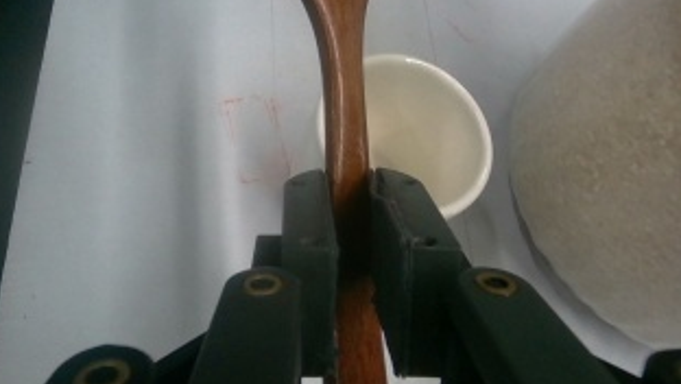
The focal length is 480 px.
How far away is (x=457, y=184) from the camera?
0.171 m

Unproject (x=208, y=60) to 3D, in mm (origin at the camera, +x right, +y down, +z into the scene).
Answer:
(-66, -66, 231)

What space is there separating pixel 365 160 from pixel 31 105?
181mm

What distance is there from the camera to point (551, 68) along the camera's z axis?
219 mm

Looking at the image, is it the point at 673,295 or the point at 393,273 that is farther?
the point at 673,295

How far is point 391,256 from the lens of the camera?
8.3cm

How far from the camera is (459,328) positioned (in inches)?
2.69

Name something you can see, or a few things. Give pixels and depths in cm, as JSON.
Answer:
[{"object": "cup", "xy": [424, 134], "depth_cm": 19.3}, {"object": "spoon", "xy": [341, 108], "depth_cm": 10.0}, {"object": "container wall", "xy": [631, 162], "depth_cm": 16.4}]

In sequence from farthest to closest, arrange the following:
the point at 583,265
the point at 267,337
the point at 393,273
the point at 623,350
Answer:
1. the point at 623,350
2. the point at 583,265
3. the point at 393,273
4. the point at 267,337

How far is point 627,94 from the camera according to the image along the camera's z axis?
0.539 ft

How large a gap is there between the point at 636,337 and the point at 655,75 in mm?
116

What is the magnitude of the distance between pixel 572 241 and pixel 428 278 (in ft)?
0.487

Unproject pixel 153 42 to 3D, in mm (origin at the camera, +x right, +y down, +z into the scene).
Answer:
(-92, -74, 226)

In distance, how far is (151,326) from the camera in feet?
0.601

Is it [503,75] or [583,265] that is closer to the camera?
[583,265]

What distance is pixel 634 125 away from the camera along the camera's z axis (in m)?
0.162

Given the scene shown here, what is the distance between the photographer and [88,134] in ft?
0.664

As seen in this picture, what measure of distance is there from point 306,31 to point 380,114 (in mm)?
85
